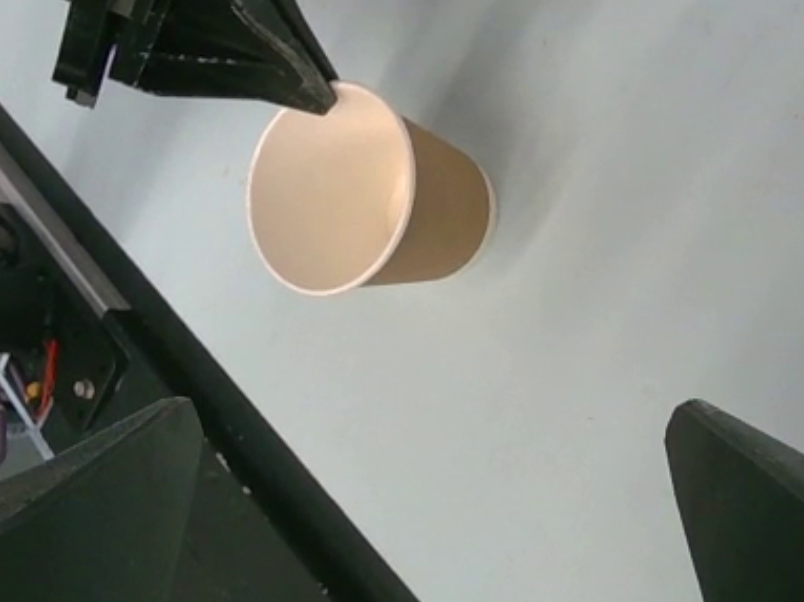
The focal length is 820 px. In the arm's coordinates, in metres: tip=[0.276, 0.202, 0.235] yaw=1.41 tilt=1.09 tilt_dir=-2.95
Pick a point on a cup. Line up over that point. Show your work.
Cup: at (360, 200)
Going straight down, the gripper lands at: (735, 402)
Error right in the picture ≈ -0.159 m
Error up in the picture ≈ 0.096 m
Picture right, in the arm's axes = (cos(yaw), sin(yaw)) = (cos(1.41), sin(1.41)) = (0.160, 0.987)
Picture up, in the arm's axes = (-sin(yaw), cos(yaw)) = (-0.987, 0.160)
Move = error right × picture right + error up × picture up = -0.159 × (0.160, 0.987) + 0.096 × (-0.987, 0.160) = (-0.120, -0.142) m
Target = tip + move = (0.276, 0.202) + (-0.120, -0.142) = (0.156, 0.060) m
Distance to move = √((-0.120)² + (-0.142)²) = 0.186 m
Lined up before the move (within 0.02 m)? 0.186 ≥ 0.02, so no
